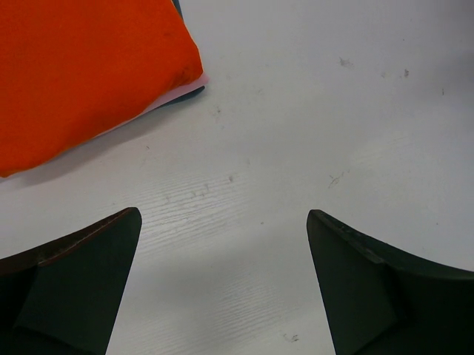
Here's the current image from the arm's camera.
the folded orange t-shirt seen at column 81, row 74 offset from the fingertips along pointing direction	16.5 cm
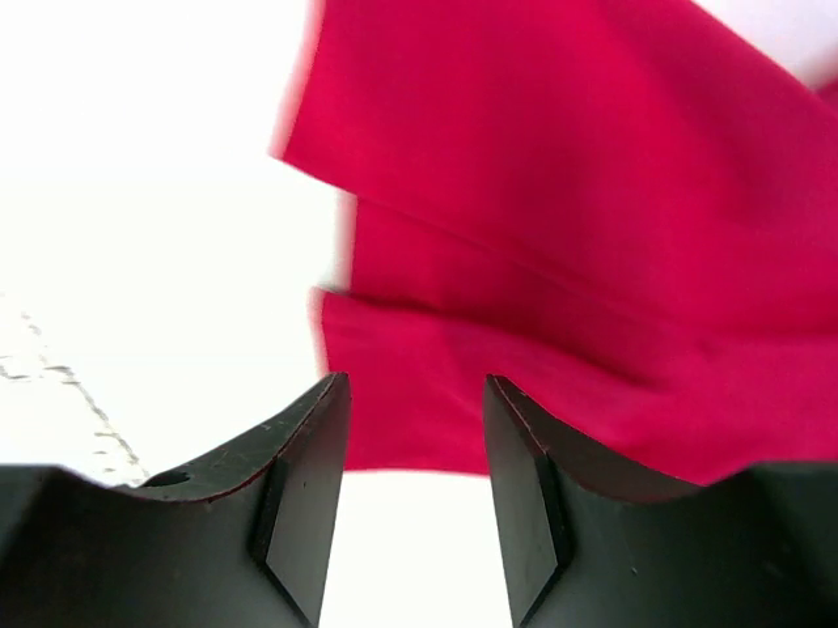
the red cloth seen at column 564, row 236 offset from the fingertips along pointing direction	5.8 cm
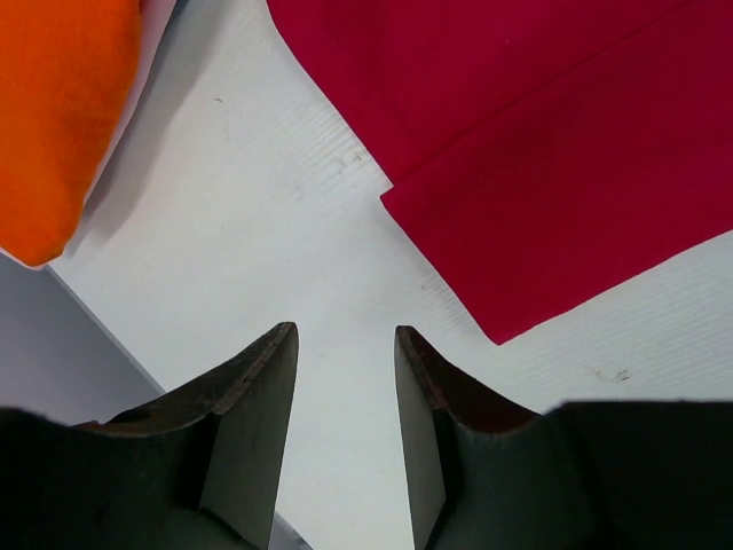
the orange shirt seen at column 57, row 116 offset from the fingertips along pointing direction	9.9 cm
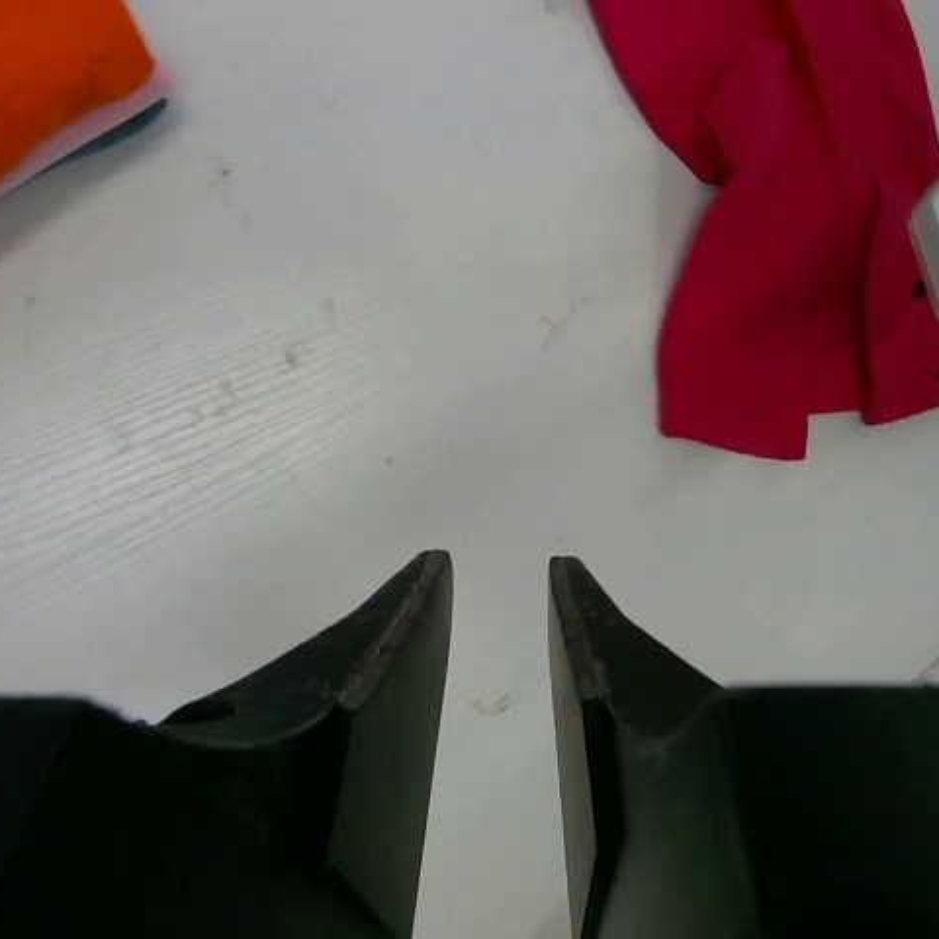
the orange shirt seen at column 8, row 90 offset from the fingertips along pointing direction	16.8 cm
